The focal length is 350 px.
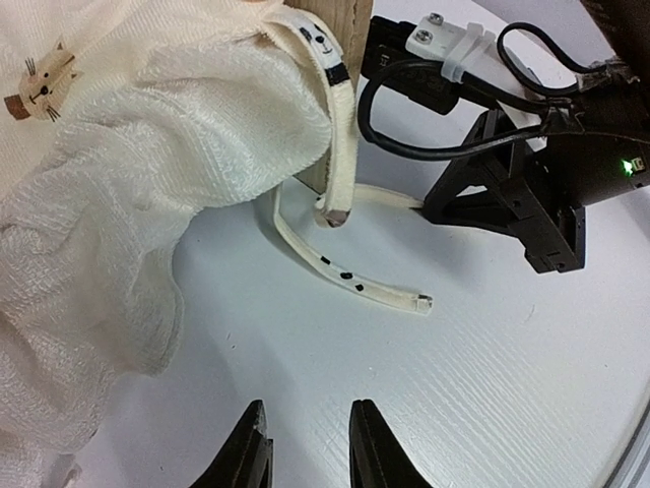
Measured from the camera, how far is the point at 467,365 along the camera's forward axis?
0.608 ft

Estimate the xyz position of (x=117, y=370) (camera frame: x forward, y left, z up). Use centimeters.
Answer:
(11.1, 7.6, -5.1)

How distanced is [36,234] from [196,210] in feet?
0.203

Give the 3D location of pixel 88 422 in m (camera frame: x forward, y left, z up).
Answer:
(0.098, 0.085, -0.069)

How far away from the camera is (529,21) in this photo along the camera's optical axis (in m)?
0.396

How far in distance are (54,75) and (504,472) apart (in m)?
0.290

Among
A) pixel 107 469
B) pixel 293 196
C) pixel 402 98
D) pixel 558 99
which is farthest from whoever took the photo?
pixel 402 98

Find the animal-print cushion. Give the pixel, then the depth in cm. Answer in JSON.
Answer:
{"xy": [122, 153], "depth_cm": 9.0}

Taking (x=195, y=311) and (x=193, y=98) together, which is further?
(x=195, y=311)

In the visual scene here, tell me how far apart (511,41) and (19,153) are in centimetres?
53.7

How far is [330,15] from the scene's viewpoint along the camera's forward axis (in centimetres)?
12.1

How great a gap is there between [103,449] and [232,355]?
10.1 cm

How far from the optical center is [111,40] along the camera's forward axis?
0.284 feet

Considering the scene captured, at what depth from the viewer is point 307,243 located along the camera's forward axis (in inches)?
8.42

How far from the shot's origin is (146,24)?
3.43 inches

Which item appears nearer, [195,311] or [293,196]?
[195,311]

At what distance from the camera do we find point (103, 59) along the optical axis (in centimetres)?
8.8

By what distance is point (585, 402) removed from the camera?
0.567ft
